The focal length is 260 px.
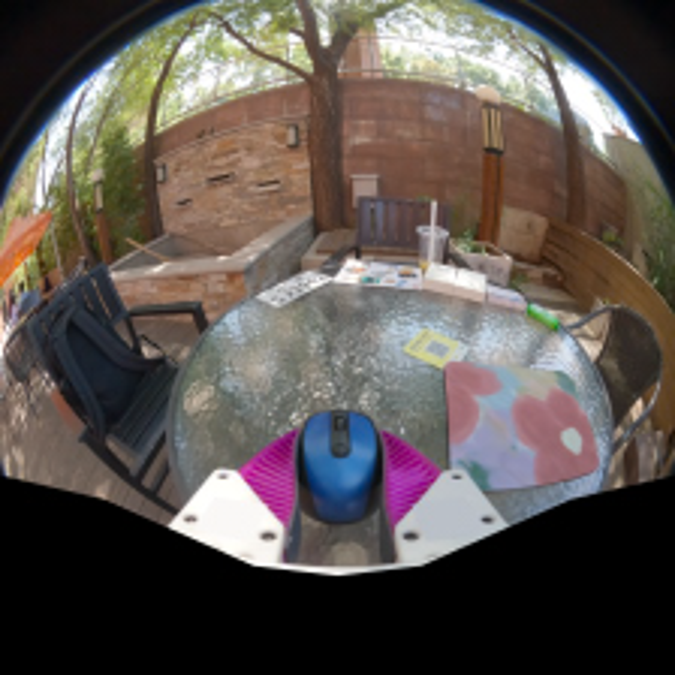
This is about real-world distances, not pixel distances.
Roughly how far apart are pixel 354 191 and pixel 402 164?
0.74 m

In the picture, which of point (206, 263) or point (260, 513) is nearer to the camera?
point (260, 513)

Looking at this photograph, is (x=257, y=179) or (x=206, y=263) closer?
(x=206, y=263)

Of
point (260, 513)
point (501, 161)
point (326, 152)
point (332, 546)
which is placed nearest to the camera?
point (260, 513)

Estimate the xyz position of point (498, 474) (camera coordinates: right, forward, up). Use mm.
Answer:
(177, 219, -152)

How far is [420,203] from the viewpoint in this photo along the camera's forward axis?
115.6 cm

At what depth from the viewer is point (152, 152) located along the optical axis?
8.579 feet

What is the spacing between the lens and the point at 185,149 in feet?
8.56

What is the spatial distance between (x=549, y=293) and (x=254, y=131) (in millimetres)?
4116

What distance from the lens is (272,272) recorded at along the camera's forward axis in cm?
206.5

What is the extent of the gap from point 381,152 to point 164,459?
3.62 metres

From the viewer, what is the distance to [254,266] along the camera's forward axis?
1750 mm

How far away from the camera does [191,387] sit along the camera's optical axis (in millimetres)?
349

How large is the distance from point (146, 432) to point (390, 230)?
1.36 meters

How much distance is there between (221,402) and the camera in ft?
1.07

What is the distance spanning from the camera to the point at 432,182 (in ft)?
9.07

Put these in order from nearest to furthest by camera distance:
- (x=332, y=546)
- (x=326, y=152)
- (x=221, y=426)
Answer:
(x=332, y=546), (x=221, y=426), (x=326, y=152)

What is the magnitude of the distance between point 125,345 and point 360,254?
116.9 cm

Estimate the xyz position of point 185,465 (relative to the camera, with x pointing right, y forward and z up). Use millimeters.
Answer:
(-179, 242, -151)

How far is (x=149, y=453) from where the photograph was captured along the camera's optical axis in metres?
0.54

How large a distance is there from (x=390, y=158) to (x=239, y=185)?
6.532 feet

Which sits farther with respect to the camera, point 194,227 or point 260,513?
point 194,227

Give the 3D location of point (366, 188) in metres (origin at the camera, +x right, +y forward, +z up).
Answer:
(0.342, 2.841, 1.806)
